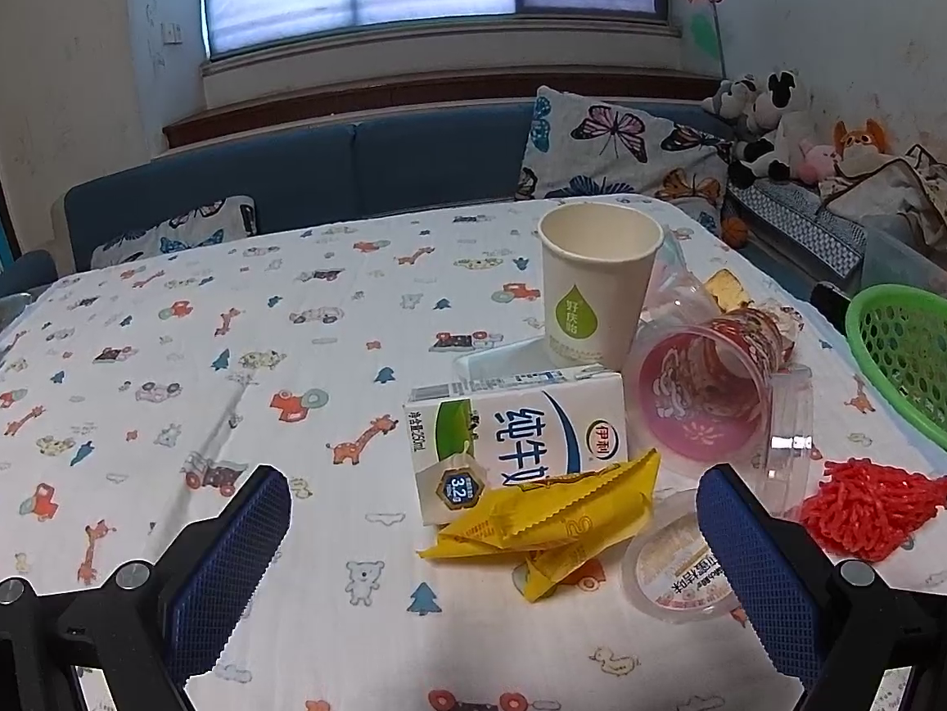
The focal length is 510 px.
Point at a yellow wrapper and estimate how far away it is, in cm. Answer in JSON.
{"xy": [556, 517], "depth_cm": 17.7}
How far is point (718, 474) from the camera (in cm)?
10.0
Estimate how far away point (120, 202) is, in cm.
123.8
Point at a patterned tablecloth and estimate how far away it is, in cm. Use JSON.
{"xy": [162, 393], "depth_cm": 36.1}
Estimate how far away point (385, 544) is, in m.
0.243
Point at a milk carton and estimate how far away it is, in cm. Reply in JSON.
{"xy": [514, 441], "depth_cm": 23.5}
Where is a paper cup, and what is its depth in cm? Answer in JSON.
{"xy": [597, 278], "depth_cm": 23.8}
